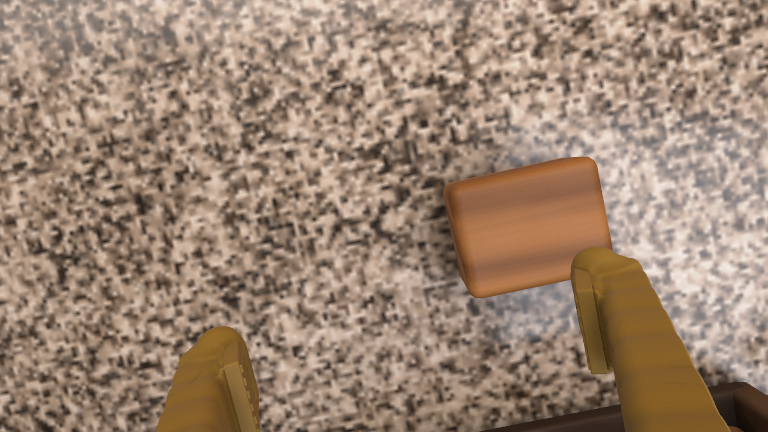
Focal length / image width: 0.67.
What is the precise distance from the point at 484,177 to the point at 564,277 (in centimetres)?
8.5

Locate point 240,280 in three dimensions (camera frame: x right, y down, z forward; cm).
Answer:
(-11.4, 5.1, 41.1)

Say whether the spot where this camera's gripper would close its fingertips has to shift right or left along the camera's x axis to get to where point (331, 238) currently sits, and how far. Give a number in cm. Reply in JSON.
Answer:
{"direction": "left", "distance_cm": 5.3}

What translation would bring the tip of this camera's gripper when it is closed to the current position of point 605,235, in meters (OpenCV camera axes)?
(0.134, -0.038, 0.112)

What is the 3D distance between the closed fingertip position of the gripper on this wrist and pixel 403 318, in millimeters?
185

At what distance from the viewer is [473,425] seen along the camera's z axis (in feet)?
1.367

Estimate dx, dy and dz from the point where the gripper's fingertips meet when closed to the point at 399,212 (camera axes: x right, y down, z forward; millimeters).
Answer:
(0, -53, 174)

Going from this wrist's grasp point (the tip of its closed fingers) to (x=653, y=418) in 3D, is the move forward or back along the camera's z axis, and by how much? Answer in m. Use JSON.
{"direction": "back", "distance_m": 0.123}

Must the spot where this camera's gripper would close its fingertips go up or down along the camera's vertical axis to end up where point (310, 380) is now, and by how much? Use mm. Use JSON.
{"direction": "down", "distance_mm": 82}

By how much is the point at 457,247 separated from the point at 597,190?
0.100m

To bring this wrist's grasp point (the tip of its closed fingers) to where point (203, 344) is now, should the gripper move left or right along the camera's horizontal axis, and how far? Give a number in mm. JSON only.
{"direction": "left", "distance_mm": 86}

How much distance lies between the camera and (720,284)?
40.0cm

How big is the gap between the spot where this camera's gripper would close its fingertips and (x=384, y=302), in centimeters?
18.3

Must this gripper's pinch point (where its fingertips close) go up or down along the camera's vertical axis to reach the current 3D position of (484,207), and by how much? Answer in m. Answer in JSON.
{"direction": "up", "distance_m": 0.056}

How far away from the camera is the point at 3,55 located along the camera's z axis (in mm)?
400

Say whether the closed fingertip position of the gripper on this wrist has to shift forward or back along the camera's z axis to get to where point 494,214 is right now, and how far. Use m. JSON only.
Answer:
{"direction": "forward", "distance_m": 0.113}

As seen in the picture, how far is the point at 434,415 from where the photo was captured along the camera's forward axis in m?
0.417

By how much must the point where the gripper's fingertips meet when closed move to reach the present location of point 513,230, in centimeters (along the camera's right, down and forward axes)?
(7.4, -4.1, 11.3)

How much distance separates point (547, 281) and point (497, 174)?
3.12 inches

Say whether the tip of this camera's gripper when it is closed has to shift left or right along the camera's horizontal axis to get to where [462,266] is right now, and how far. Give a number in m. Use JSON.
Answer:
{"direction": "right", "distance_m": 0.042}
